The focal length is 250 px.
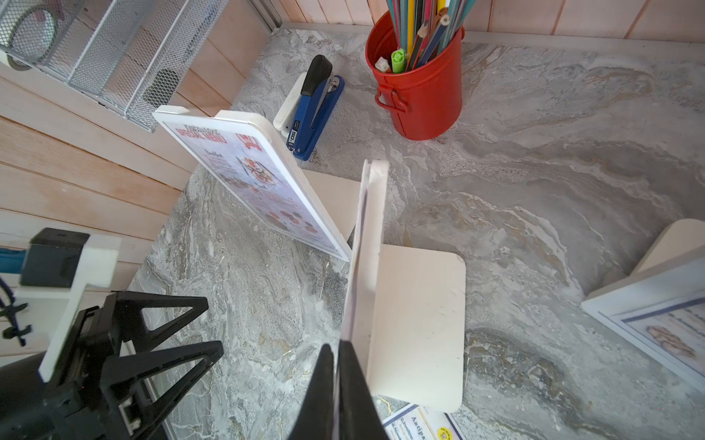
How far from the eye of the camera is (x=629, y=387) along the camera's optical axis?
0.200 meters

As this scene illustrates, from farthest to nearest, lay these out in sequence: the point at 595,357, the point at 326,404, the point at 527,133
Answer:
the point at 527,133 → the point at 595,357 → the point at 326,404

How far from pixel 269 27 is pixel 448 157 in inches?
22.45

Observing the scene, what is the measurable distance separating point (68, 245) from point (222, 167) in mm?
136

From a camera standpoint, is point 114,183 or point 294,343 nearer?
point 294,343

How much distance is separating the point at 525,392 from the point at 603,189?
0.195m

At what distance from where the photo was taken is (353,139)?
39.4 centimetres

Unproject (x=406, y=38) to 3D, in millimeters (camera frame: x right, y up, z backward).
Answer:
(70, 171, -252)

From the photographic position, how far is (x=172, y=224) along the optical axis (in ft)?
1.845

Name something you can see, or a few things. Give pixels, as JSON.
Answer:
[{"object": "white paper menu sheet", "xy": [349, 297]}, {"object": "mid white plastic frame holder", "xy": [375, 229]}]

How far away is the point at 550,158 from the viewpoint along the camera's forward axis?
0.264 m

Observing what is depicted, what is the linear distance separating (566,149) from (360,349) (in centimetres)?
30.5

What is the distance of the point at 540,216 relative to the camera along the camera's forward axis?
255 mm

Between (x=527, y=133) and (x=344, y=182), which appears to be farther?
(x=344, y=182)

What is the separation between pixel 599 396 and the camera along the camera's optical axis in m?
0.206

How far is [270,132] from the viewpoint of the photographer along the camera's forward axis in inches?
6.83

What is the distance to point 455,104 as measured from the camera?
300 millimetres

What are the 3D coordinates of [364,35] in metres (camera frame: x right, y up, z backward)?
(0.047, 0.305, -0.441)
